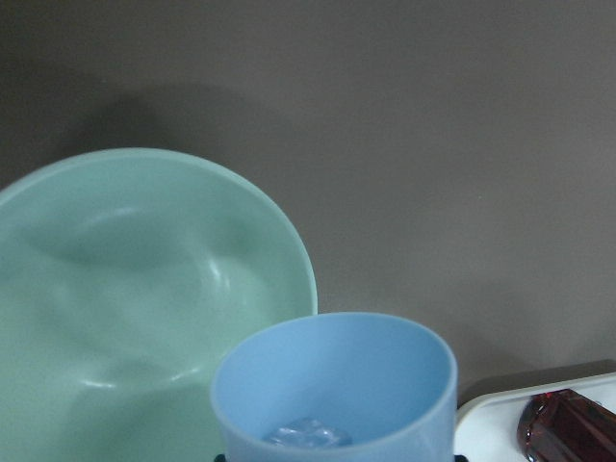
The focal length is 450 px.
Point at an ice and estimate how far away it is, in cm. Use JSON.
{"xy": [306, 433], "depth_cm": 16.2}
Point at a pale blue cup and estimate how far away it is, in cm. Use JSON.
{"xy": [371, 374], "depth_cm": 17.4}
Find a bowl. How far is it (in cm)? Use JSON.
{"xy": [146, 259], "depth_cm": 21.0}
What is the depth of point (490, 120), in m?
0.279
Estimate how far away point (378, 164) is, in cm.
25.4
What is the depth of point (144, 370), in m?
0.219
